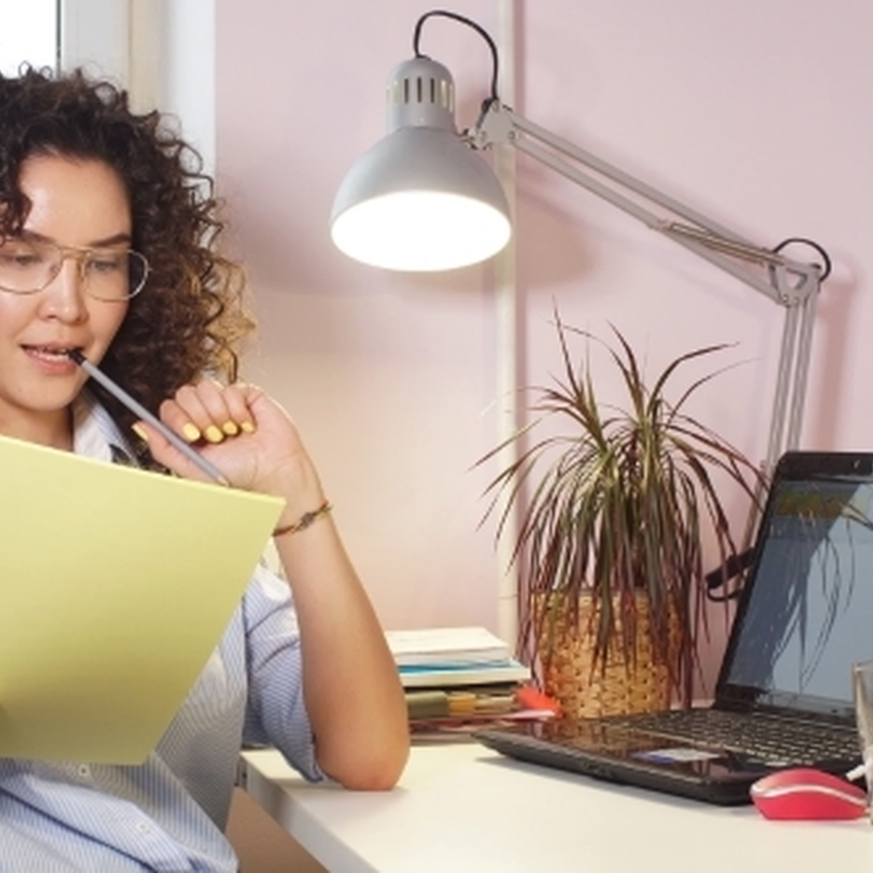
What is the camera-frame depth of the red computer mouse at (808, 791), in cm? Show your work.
Edge pixels: (750, 794), (865, 794)
True span across the view ≈ 8.0 cm
Span in pixels = 865 − 750 = 115 px
Focal length ≈ 1780 px
Depth = focal length × true span ÷ span in pixels = 1780 × 8.0 ÷ 115 = 123.8 cm
